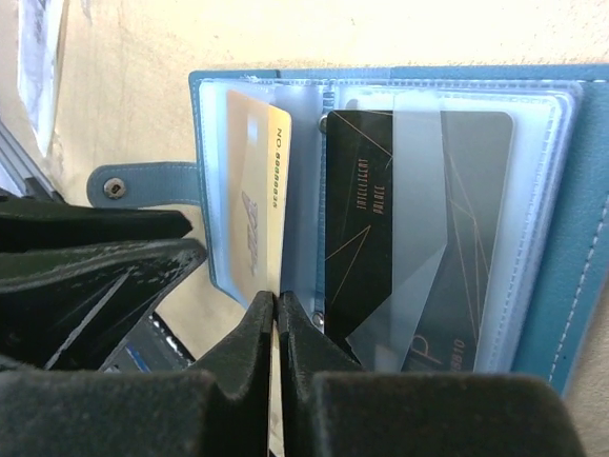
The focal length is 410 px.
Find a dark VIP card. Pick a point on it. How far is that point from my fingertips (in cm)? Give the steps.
Where the fingertips would meet: at (276, 299), depth: about 15.0 cm
Dark VIP card: at (358, 134), depth: about 11.8 cm
Ahead = object depth - fingertip depth = 11.8 - 15.0 = -3.2 cm
Right of the fingertips: about 2.4 cm
Down from the fingertips: about -5.0 cm
Total distance = sqrt(ahead^2 + right^2 + down^2) = sqrt((-3.2)^2 + 2.4^2 + (-5.0)^2) = 6.4 cm
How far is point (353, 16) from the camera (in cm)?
11.8
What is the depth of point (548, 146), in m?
0.086
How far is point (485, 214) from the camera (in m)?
0.097
